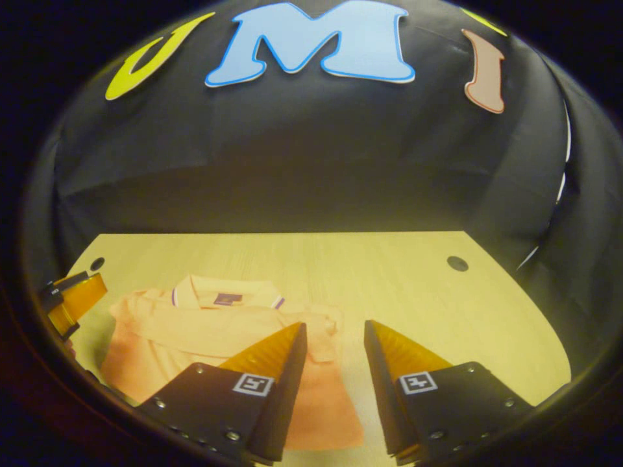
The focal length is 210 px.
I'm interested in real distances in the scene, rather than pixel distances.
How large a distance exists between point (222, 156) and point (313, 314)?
32.6 cm

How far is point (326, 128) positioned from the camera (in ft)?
0.99

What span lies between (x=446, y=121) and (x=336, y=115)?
0.719 feet

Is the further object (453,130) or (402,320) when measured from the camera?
(453,130)

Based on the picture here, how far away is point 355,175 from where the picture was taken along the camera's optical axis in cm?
36.4

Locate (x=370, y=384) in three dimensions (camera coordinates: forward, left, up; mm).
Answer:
(165, -59, -190)

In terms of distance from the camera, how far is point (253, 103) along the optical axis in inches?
10.48

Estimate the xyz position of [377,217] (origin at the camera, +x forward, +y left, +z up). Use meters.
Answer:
(0.431, -0.141, 0.040)

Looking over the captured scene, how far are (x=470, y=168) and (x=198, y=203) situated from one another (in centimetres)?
59.9

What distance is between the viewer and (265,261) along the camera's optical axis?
364mm

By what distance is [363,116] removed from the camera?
0.950 feet

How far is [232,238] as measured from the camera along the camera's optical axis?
0.42 m

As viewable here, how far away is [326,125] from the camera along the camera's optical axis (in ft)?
0.98

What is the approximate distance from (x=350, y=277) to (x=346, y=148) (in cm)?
25.0

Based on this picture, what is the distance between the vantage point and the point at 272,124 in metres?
0.29

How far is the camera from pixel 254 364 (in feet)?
0.27

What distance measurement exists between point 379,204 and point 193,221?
399 mm

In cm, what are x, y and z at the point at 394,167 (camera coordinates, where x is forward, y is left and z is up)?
(35.6, -15.4, 14.4)

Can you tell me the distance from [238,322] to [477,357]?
0.34m

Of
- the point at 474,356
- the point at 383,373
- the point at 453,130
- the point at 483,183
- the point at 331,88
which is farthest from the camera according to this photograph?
the point at 483,183

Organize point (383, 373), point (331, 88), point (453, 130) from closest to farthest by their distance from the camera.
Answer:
point (383, 373)
point (331, 88)
point (453, 130)

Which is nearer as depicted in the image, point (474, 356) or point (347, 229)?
point (474, 356)

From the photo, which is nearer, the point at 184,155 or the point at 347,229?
the point at 184,155
